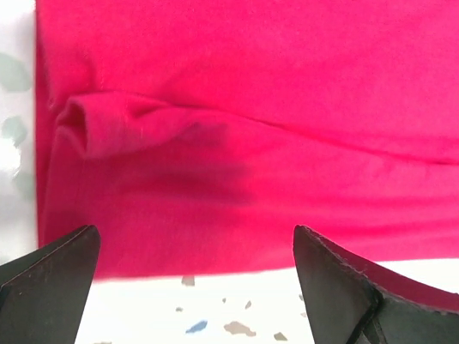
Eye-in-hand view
How much approach distance remains between the fingertips and the pink cloth at pixel (223, 108)?
Answer:
Close to 55 millimeters.
Camera view: the pink cloth at pixel (223, 108) left or right of the gripper?
Answer:
That's right.
